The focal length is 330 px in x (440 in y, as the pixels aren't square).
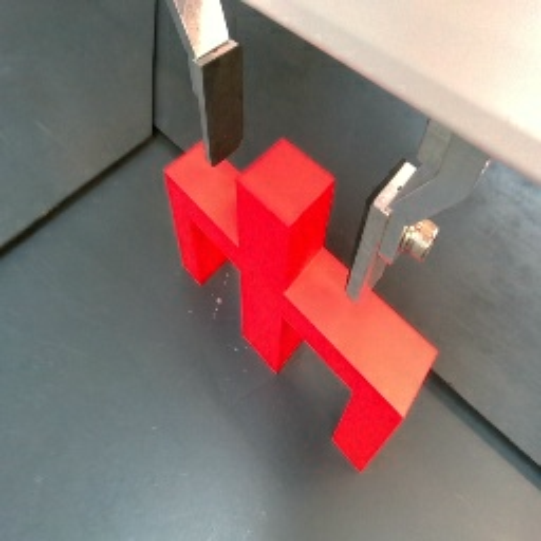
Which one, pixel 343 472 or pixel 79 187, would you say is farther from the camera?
pixel 79 187

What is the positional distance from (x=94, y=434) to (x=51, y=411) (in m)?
0.029

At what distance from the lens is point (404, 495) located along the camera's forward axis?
0.583 feet

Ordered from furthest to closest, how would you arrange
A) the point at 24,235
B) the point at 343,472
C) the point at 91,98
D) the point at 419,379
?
the point at 91,98 → the point at 24,235 → the point at 343,472 → the point at 419,379

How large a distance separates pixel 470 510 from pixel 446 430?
3.2 centimetres

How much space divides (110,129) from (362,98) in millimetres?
208

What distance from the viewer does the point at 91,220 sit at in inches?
10.33

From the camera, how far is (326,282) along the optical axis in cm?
15.7

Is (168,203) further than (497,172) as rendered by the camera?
Yes

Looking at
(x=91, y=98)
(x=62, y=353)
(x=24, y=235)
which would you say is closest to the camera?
(x=62, y=353)

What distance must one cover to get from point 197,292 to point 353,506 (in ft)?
0.457

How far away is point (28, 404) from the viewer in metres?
0.194

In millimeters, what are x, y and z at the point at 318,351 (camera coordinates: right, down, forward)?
(25, 28, 156)

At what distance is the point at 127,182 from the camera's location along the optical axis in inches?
11.17

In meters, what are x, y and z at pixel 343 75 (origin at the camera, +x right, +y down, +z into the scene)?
(0.054, -0.101, 0.225)

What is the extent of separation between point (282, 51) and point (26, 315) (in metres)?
0.228

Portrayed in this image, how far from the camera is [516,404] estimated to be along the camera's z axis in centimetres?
18.2

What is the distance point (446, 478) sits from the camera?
0.182 m

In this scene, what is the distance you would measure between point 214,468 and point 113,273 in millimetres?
129

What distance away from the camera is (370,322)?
0.148 m

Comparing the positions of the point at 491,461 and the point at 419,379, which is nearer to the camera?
the point at 419,379

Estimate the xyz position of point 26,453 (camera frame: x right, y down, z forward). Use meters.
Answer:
(-0.132, 0.075, 0.182)

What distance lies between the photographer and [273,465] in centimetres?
18.3
